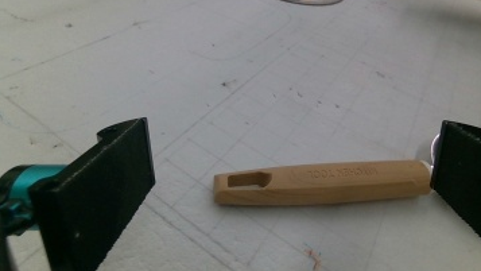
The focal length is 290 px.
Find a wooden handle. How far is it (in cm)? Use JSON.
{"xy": [364, 181], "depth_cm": 15.6}
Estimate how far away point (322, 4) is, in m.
0.374
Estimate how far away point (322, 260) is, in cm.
13.7
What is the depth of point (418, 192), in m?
0.163
